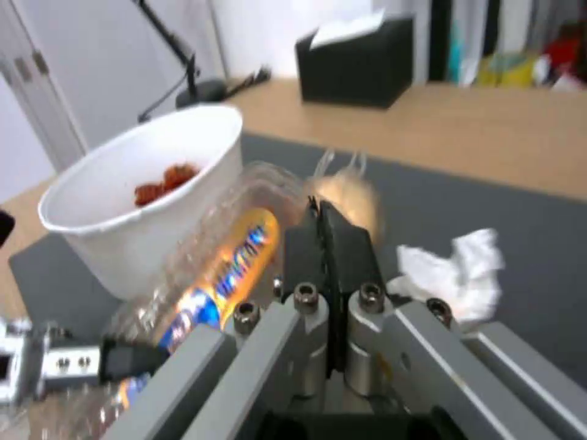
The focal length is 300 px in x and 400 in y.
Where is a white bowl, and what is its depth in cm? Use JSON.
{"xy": [123, 240], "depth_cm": 26.5}
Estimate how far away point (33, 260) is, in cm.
41.0
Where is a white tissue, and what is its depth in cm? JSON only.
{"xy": [331, 32], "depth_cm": 57.7}
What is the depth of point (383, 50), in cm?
49.9
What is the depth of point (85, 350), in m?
0.179
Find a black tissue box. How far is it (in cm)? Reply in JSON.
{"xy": [364, 71], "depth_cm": 52.6}
